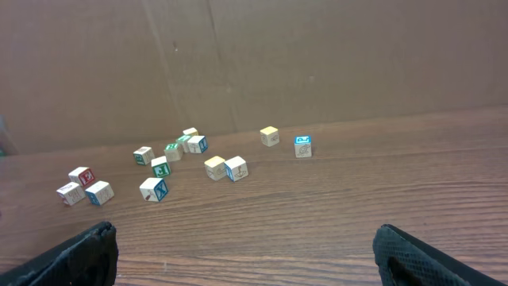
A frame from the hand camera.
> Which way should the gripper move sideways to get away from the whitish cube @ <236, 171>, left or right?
right
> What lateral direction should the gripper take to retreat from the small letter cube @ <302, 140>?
left
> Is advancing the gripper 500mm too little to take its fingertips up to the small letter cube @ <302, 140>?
nope
